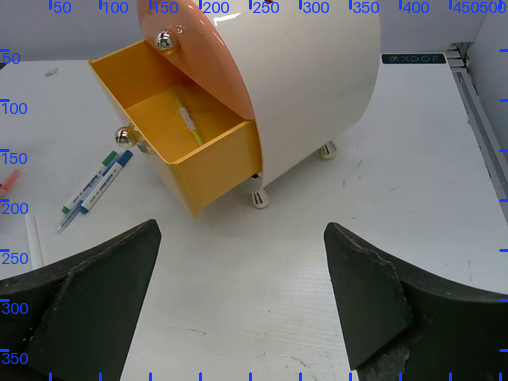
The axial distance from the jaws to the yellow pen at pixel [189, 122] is 22.8 cm.
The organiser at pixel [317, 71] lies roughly 19.3 cm from the fingertips.
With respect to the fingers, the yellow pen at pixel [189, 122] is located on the left.
